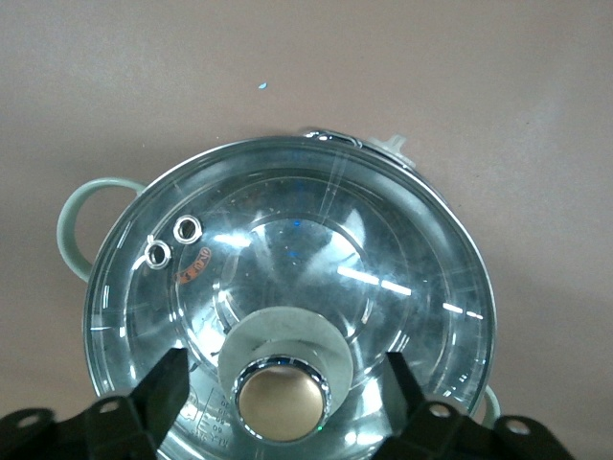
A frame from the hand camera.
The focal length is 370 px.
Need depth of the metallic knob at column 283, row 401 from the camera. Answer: 6.2 inches
